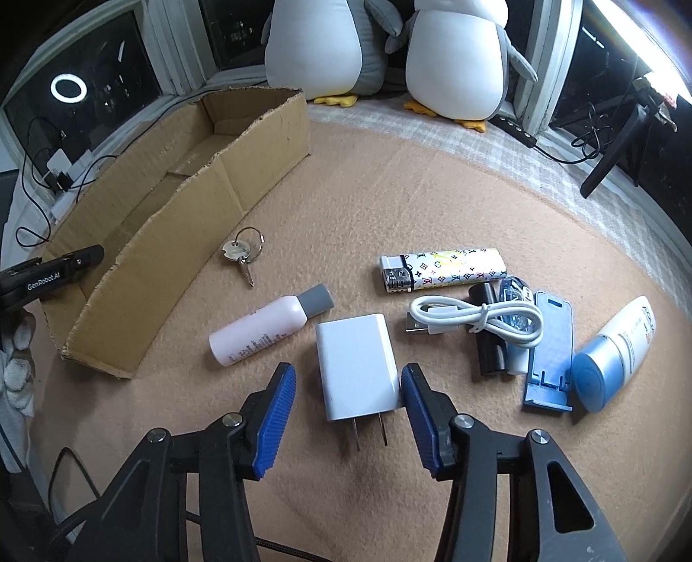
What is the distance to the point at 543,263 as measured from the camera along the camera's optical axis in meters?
0.159

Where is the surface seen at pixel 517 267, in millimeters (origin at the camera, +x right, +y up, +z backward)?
(119, 23, -159)

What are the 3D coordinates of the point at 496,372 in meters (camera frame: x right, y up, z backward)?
(0.079, -0.038, -0.122)

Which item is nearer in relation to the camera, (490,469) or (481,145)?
(490,469)

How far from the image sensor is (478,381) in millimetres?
129

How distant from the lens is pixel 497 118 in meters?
0.249

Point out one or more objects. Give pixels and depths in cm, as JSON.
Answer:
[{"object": "white plug-in charger block", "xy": [354, 367], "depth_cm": 11.5}, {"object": "tan mat", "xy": [431, 182], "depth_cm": 19.6}]

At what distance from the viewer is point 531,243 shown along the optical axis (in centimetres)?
16.7

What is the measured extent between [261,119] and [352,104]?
19.5 centimetres

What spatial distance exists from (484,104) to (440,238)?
20.2cm

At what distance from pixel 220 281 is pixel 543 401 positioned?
0.715 feet

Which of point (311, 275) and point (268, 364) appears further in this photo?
point (311, 275)

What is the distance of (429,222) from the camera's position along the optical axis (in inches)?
6.97

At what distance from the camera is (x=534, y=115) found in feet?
0.721

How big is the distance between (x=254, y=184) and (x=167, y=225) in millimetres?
76

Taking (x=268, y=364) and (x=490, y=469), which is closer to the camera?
(x=490, y=469)

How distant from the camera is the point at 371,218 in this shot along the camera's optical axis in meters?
0.180

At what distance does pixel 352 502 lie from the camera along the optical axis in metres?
0.106
